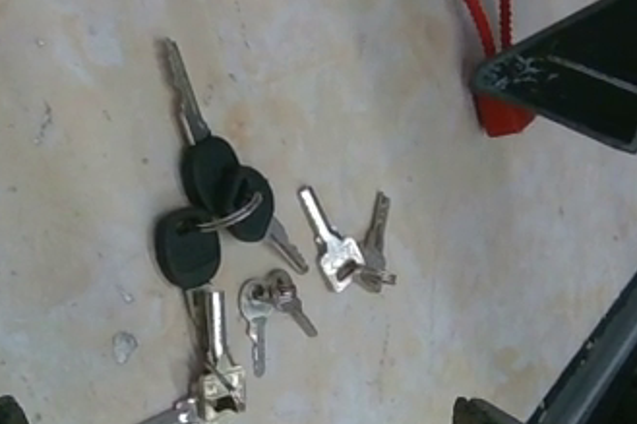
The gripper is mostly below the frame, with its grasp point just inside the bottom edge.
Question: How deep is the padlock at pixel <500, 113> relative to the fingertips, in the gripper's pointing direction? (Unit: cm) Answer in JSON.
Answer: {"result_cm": 22.6}

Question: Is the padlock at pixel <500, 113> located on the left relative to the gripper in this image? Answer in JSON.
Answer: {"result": false}

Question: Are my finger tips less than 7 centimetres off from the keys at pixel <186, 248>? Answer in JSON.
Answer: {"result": false}

